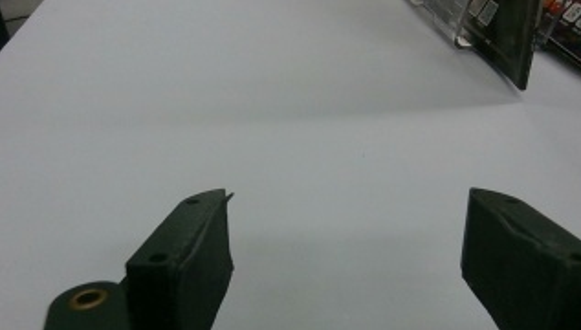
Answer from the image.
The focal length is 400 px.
### How much extra distance from the camera does the face magazine near (504, 22) have compared with the spot at pixel (285, 274)? Use a full sentence.
How much farther the face magazine near (504, 22) is than the spot at pixel (285, 274) from the camera: 12.7 centimetres.

### How much extra distance from the camera does the spot at pixel (367, 213) have compared with the spot at pixel (490, 288)? Use a full sentence.
How much farther the spot at pixel (367, 213) is than the spot at pixel (490, 288) from the camera: 8.4 centimetres.

### How much extra distance from the camera does the spot at pixel (422, 138) have compared with the spot at pixel (43, 145)? Use a full sentence.
How much farther the spot at pixel (422, 138) is than the spot at pixel (43, 145) from the camera: 2.8 centimetres.

### Estimate the real-world distance between the face magazine near (504, 22) and the spot at pixel (510, 48). Use a full sentence.
The estimated distance from the spot at pixel (510, 48) to the face magazine near (504, 22) is 2.0 centimetres.

